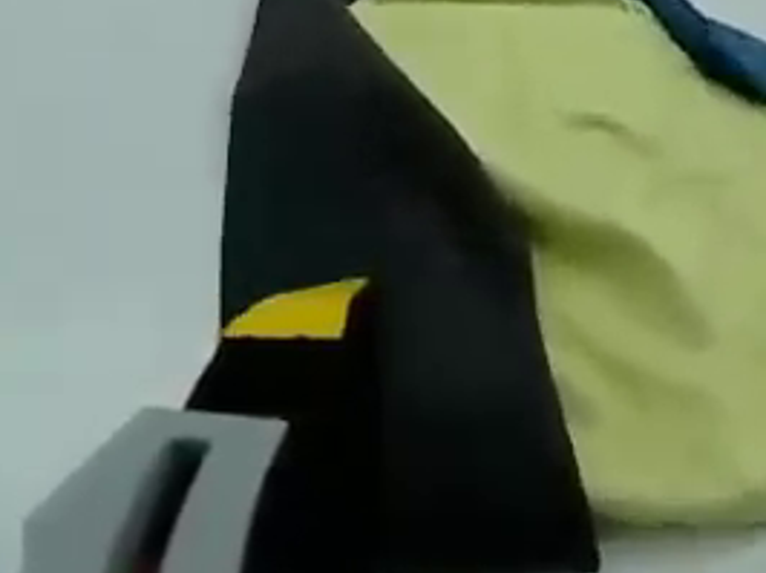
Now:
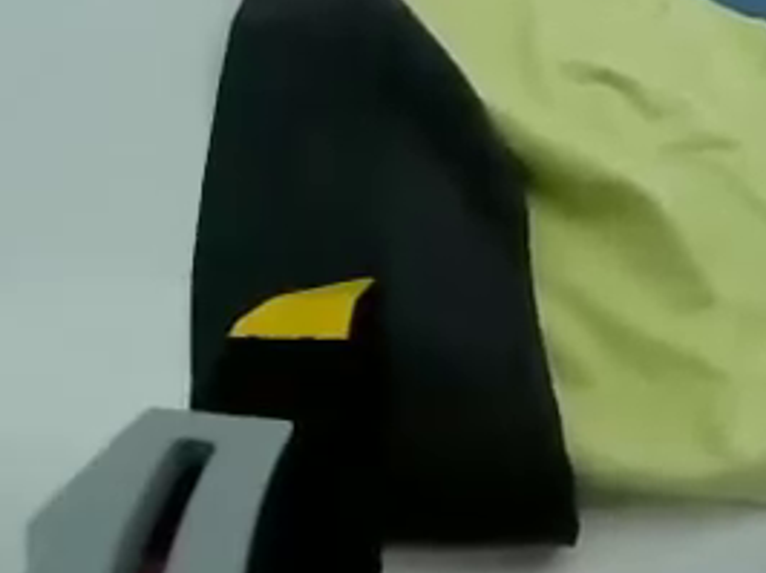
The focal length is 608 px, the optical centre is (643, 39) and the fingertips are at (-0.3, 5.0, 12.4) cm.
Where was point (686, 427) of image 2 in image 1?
[694, 455]
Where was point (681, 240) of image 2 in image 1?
[678, 277]
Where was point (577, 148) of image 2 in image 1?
[572, 194]
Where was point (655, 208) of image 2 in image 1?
[651, 247]
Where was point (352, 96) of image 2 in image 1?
[352, 161]
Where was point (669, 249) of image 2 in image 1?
[668, 287]
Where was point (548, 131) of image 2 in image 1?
[542, 179]
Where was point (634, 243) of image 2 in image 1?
[635, 285]
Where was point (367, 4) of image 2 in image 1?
[358, 68]
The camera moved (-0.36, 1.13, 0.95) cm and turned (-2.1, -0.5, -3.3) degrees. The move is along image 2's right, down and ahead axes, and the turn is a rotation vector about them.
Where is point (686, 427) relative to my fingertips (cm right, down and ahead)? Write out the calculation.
Same point in image 1: (694, 455)
Lens distortion: too large to triangulate
Depth ≈ 15.4 cm
Right of the camera ≈ 1.3 cm
Down from the camera ≈ 11.6 cm
Offset = (right, down, depth) − fingertips = (1.3, 11.6, 15.4) − (-0.3, 5.0, 12.4) = (1.6, 6.6, 3.0) cm
If I closed now, would that point be between the fingertips? no
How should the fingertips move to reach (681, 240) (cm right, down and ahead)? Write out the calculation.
Same point in image 1: (678, 277)
Lens distortion: too large to triangulate
Depth ≈ 21.4 cm
Right of the camera ≈ 1.4 cm
Down from the camera ≈ 7.4 cm
Offset = (right, down, depth) − fingertips = (1.4, 7.4, 21.4) − (-0.3, 5.0, 12.4) = (1.7, 2.4, 9.0) cm
If I closed now, would that point be between the fingertips? no
